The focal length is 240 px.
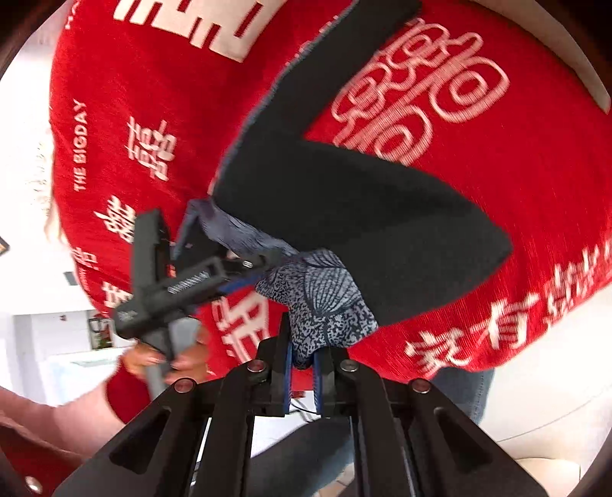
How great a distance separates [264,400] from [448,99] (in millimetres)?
231

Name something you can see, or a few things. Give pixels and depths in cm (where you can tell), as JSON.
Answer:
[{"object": "red blanket", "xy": [153, 115], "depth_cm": 34.4}, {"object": "grey band", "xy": [321, 298]}, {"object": "black pants", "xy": [363, 214]}]

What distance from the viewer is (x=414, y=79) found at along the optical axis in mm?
147

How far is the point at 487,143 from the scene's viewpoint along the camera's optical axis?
4.55 inches

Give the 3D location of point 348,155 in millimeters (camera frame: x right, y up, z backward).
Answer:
(43, 95, -195)

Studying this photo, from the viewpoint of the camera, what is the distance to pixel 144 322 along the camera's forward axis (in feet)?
0.509

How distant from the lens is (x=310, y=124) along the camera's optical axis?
0.247 meters

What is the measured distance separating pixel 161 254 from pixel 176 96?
362mm

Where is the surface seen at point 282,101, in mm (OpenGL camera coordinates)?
(-27, 233, -287)

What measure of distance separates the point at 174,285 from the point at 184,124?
39.8 centimetres

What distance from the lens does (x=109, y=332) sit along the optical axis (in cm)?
242.9

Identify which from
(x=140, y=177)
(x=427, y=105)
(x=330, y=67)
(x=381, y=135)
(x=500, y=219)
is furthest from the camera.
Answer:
(x=140, y=177)

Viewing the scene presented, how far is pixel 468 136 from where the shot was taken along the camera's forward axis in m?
0.125

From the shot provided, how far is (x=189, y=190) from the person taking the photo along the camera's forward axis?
1.834 feet

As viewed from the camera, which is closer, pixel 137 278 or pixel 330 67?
pixel 137 278

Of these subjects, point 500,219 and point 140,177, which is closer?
point 500,219

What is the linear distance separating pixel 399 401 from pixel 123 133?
63.1 centimetres

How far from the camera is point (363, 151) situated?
19.5 cm
